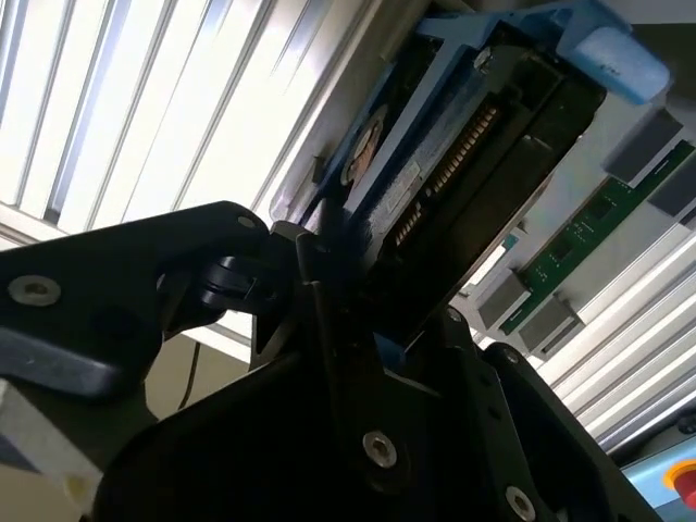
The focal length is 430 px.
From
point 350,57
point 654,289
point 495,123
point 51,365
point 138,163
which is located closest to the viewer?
point 51,365

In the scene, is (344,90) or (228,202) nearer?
(228,202)

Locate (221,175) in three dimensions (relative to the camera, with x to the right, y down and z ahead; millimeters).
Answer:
(-69, -46, 234)

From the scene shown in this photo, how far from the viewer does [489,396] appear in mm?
89

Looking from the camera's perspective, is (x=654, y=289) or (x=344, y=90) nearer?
(x=344, y=90)

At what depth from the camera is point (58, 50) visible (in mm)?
203

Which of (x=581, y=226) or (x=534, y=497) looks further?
(x=581, y=226)

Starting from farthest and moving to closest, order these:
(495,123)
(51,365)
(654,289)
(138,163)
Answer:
(654,289)
(138,163)
(495,123)
(51,365)

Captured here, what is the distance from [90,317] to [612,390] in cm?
36.3

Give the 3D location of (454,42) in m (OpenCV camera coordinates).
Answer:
(0.030, -0.060, 0.118)

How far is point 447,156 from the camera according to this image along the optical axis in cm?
9.8

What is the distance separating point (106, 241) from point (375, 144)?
97mm

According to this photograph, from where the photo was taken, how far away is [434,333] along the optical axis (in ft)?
0.361

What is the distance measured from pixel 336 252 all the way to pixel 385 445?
0.067 metres

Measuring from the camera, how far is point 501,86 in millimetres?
89

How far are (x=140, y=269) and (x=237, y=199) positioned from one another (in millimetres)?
165

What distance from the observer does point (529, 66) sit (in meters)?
0.086

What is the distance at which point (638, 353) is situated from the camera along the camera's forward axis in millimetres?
304

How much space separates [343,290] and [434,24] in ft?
0.345

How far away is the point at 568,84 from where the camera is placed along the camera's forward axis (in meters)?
0.084

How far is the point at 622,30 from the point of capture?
78 mm

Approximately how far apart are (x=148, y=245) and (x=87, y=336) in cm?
2.8

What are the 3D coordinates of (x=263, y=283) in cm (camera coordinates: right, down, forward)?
(-2.1, 0.6, 10.9)
